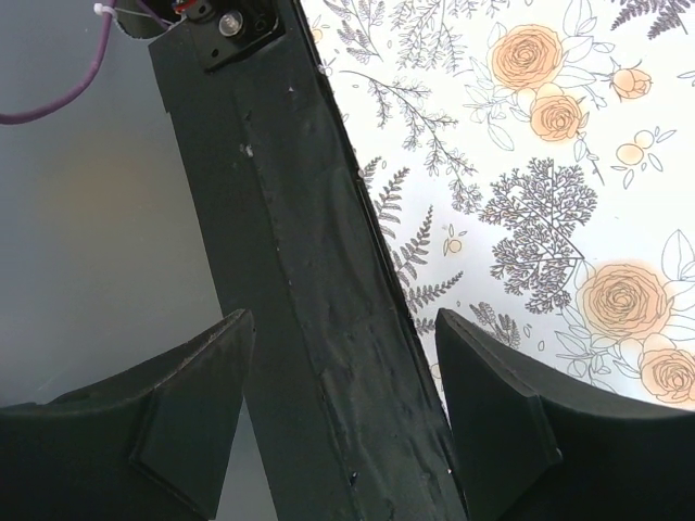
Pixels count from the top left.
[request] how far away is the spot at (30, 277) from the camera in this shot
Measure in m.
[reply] 0.367m
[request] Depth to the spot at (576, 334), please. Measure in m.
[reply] 0.224m
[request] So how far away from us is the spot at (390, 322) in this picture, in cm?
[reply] 26.0cm
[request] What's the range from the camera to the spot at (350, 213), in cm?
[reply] 27.3cm
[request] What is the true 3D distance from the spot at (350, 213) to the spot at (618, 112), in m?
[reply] 0.159m
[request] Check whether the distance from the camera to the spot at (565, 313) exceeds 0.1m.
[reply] yes
